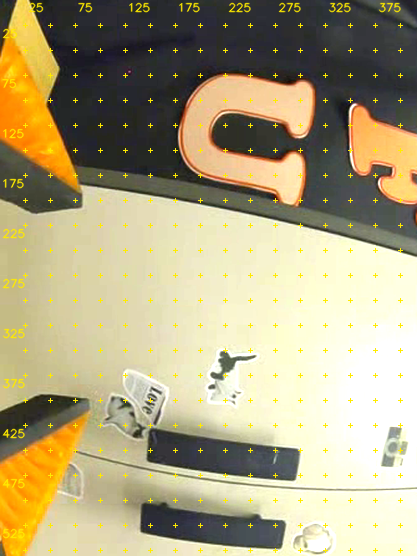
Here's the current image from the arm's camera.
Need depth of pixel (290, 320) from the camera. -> roughly 0.357 m
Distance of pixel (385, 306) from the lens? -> roughly 0.364 m
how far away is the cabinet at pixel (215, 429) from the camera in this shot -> roughly 0.339 m
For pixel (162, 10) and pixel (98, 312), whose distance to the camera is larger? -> pixel (162, 10)
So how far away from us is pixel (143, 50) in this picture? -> roughly 0.919 m
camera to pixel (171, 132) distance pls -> roughly 0.892 m
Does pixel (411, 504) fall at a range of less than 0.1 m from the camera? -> nope
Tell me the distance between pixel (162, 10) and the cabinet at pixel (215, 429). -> roughly 0.980 m
